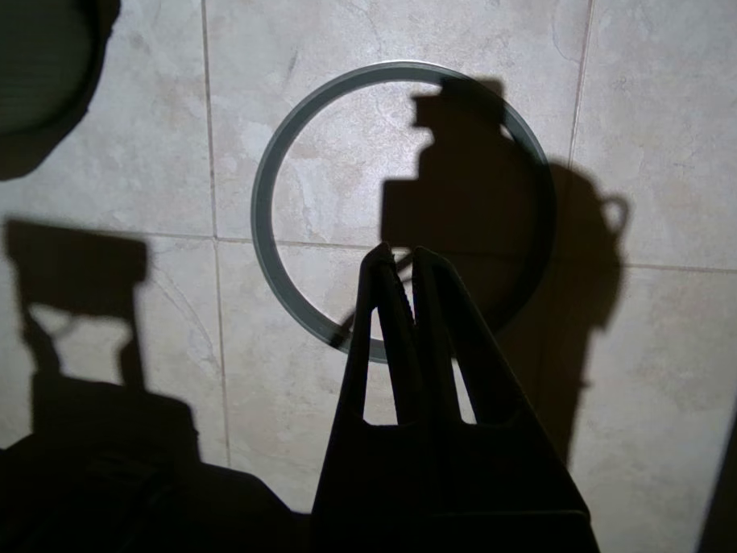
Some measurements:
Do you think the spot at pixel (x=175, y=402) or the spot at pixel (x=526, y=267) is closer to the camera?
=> spot at pixel (x=526, y=267)
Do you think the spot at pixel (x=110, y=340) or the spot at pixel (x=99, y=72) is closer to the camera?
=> spot at pixel (x=99, y=72)
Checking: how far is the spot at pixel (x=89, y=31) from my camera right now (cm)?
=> 43.9
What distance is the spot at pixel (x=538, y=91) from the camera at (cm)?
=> 41.2
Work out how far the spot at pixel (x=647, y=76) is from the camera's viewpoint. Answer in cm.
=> 39.9
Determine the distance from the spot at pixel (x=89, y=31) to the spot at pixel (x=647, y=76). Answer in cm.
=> 45.4
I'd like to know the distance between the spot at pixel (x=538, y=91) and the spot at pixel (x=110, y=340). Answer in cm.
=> 46.4
